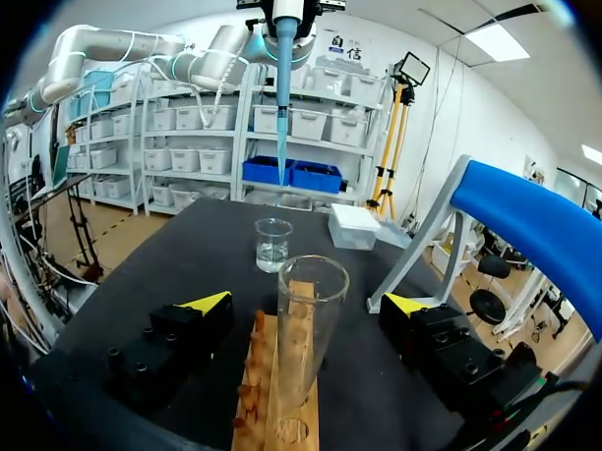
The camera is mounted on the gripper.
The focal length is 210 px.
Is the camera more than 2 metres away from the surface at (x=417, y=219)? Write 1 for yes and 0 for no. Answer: 1
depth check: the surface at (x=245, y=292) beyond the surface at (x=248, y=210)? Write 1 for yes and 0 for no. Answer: 0
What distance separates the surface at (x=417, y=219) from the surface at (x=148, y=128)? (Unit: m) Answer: about 3.60 metres
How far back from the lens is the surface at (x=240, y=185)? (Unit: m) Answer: about 1.79 metres
